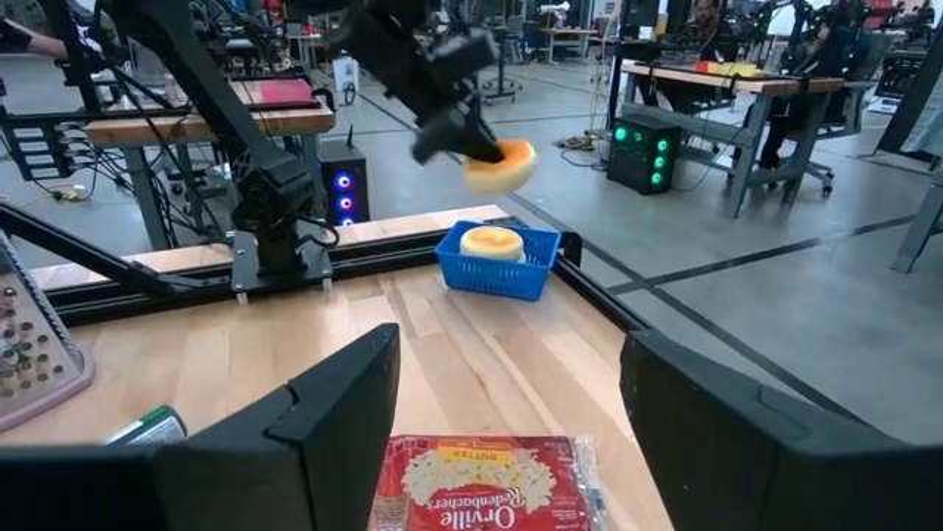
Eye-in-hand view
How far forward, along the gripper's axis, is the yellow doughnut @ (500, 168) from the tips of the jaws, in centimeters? 41.3 cm
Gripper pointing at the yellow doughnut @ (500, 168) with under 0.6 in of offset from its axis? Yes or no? No
